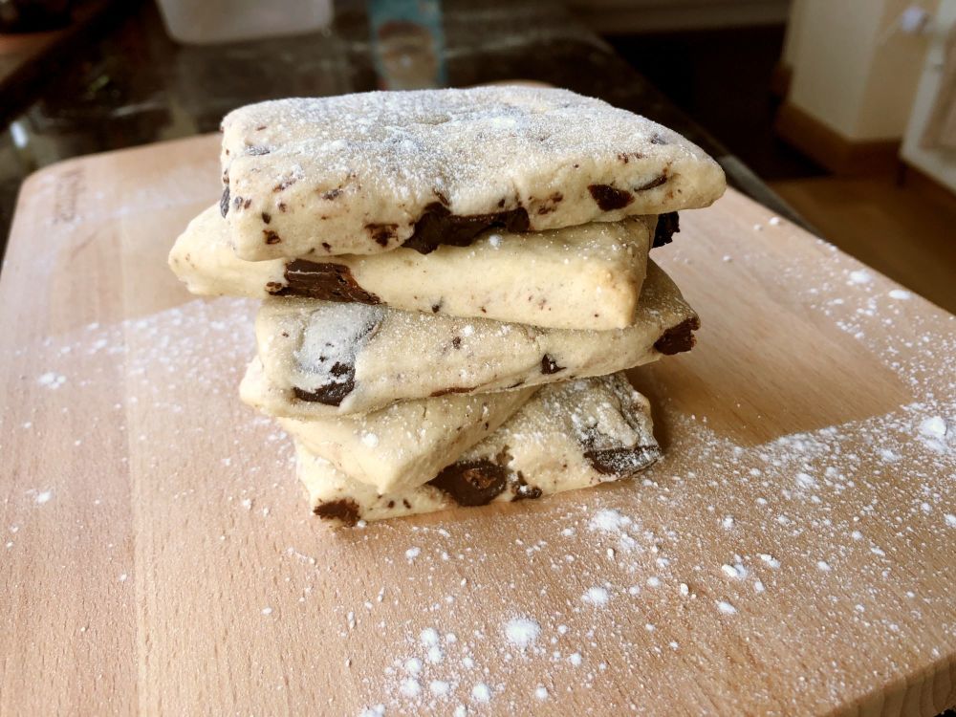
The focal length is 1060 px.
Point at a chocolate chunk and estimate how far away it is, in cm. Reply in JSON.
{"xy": [459, 227], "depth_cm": 15.5}
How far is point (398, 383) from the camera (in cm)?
16.4
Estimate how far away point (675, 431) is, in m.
0.192
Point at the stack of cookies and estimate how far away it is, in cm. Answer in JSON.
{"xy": [449, 286], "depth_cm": 16.1}
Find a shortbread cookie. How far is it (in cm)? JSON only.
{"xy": [445, 167], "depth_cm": 15.5}
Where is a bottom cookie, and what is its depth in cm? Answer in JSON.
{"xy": [511, 456], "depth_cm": 17.8}
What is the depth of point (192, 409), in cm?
20.3
